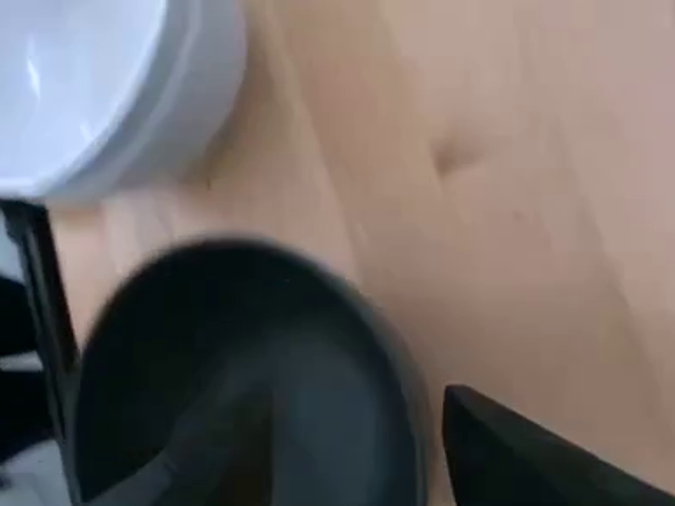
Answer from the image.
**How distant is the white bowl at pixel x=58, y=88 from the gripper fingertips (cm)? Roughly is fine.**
24 cm

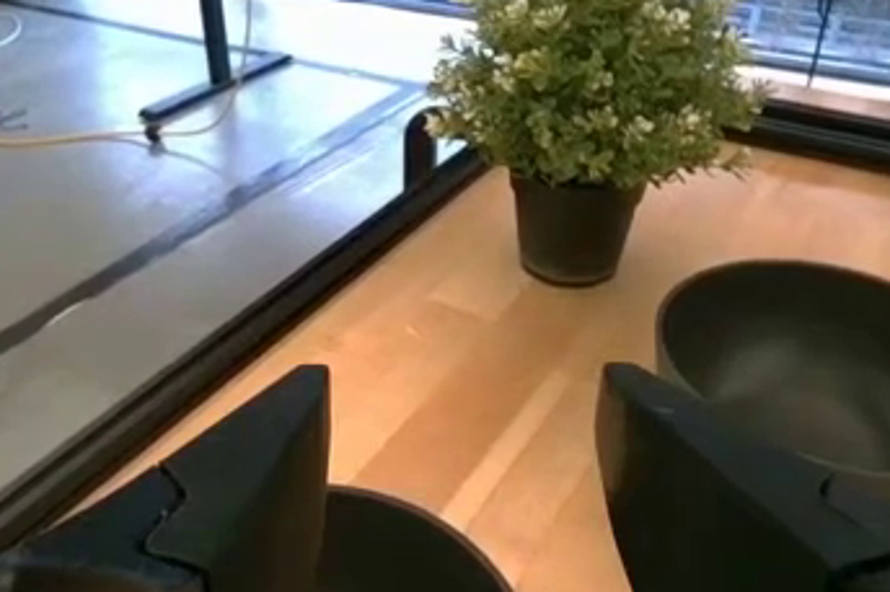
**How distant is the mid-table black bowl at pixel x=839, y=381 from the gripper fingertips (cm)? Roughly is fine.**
40 cm

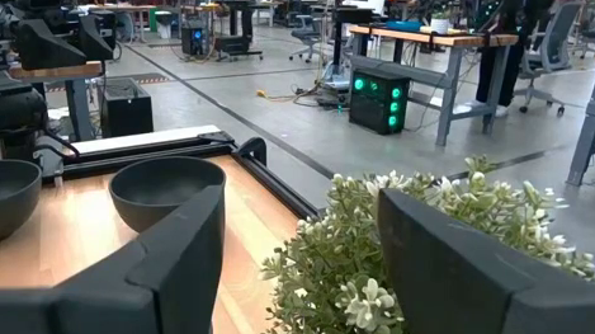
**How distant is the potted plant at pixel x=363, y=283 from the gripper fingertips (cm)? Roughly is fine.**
11 cm

